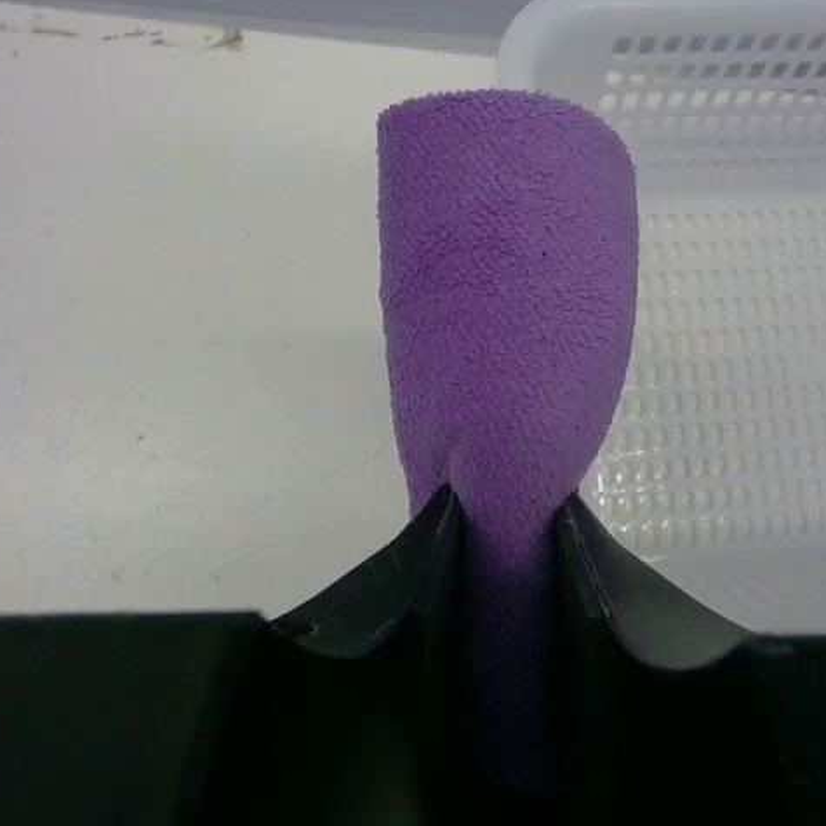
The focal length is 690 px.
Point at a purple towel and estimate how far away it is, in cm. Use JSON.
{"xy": [510, 235], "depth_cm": 13.6}
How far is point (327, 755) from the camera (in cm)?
5.4
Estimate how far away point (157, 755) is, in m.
0.030
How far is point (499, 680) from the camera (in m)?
0.132
